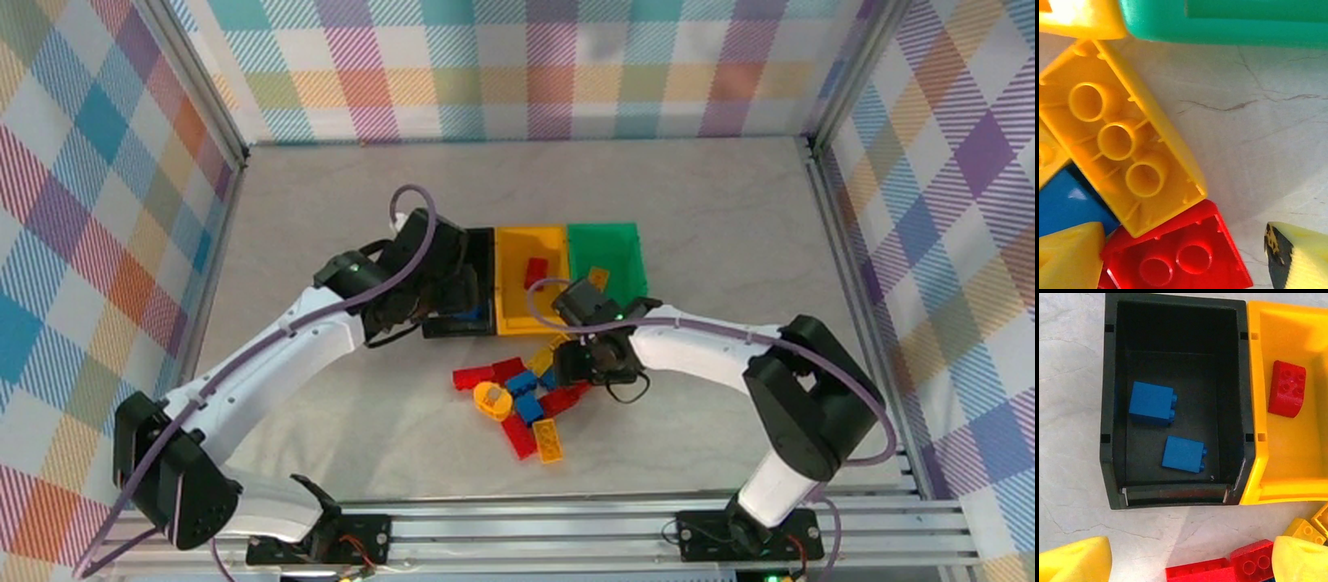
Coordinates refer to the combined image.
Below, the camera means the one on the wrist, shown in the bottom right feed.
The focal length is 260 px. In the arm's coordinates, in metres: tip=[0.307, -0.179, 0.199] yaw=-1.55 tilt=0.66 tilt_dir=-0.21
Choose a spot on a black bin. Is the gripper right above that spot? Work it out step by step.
Black bin: pixel (1174, 402)
Going straight down, the gripper lands at: (1160, 518)
Offset right in the image ~ 0.011 m
Offset up in the image ~ 0.113 m
Image right, in the arm's axes = (cos(yaw), sin(yaw)) = (cos(-1.55), sin(-1.55)) = (0.021, -1.000)
Image up, in the arm's axes = (-sin(yaw), cos(yaw)) = (1.000, 0.021)
Move = offset right * image right + offset up * image up = 0.011 * (0.021, -1.000) + 0.113 * (1.000, 0.021) = (0.113, -0.009) m
Goal = tip + move = (0.307, -0.179) + (0.113, -0.009) = (0.420, -0.188) m
Distance to move = sqrt(0.113**2 + (-0.009)**2) = 0.113 m
Lined up (within 0.02 m)? 0.113 >= 0.02, so no
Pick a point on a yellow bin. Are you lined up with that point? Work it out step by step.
Yellow bin: pixel (1313, 405)
Going straight down, the gripper lands at: (1160, 518)
Offset right in the image ~ 0.178 m
Offset up in the image ~ 0.126 m
Image right, in the arm's axes = (cos(yaw), sin(yaw)) = (cos(-1.55), sin(-1.55)) = (0.021, -1.000)
Image up, in the arm's axes = (-sin(yaw), cos(yaw)) = (1.000, 0.021)
Move = offset right * image right + offset up * image up = 0.178 * (0.021, -1.000) + 0.126 * (1.000, 0.021) = (0.130, -0.175) m
Goal = tip + move = (0.307, -0.179) + (0.130, -0.175) = (0.437, -0.354) m
Distance to move = sqrt(0.130**2 + (-0.175)**2) = 0.218 m
Lined up (within 0.02 m)? 0.218 >= 0.02, so no
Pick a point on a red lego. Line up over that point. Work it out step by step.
Red lego: pixel (1286, 389)
Going straight down, the gripper lands at: (1160, 518)
Offset right in the image ~ 0.133 m
Offset up in the image ~ 0.135 m
Image right, in the arm's axes = (cos(yaw), sin(yaw)) = (cos(-1.55), sin(-1.55)) = (0.021, -1.000)
Image up, in the arm's axes = (-sin(yaw), cos(yaw)) = (1.000, 0.021)
Move = offset right * image right + offset up * image up = 0.133 * (0.021, -1.000) + 0.135 * (1.000, 0.021) = (0.138, -0.130) m
Goal = tip + move = (0.307, -0.179) + (0.138, -0.130) = (0.445, -0.309) m
Distance to move = sqrt(0.138**2 + (-0.130)**2) = 0.190 m
Lined up before the move (within 0.02 m)? 0.190 >= 0.02, so no
